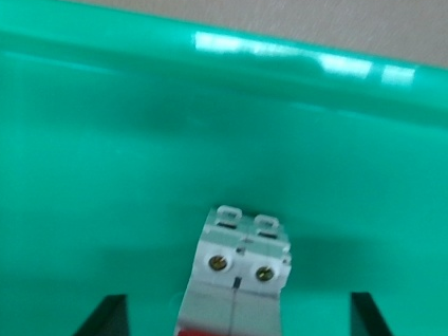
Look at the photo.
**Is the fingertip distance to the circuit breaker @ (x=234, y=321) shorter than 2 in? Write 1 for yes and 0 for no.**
1

